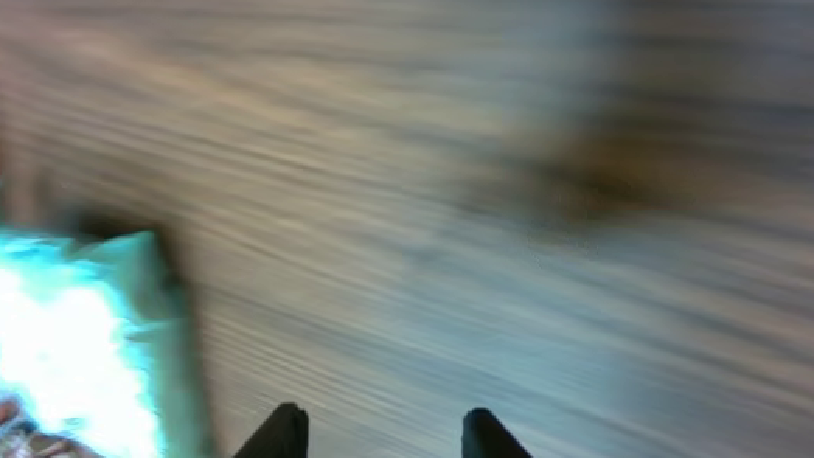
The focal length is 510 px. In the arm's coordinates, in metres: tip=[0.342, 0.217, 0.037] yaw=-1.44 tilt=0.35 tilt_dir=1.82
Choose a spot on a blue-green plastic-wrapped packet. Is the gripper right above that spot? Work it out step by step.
Blue-green plastic-wrapped packet: at (76, 306)
Spot straight below the gripper: (456, 308)
Error right in the picture ~ -0.103 m
Error up in the picture ~ -0.006 m
Picture right, in the arm's axes = (cos(yaw), sin(yaw)) = (cos(-1.44), sin(-1.44)) = (0.130, -0.991)
Picture up, in the arm's axes = (-sin(yaw), cos(yaw)) = (0.991, 0.130)
Move = error right * picture right + error up * picture up = -0.103 * (0.130, -0.991) + (-0.006) * (0.991, 0.130) = (-0.019, 0.101) m
New position = tip + move = (0.342, 0.217) + (-0.019, 0.101) = (0.323, 0.318) m
Length of the move = sqrt((-0.019)**2 + 0.101**2) = 0.103 m
Lined up (within 0.02 m)? 0.103 >= 0.02, so no
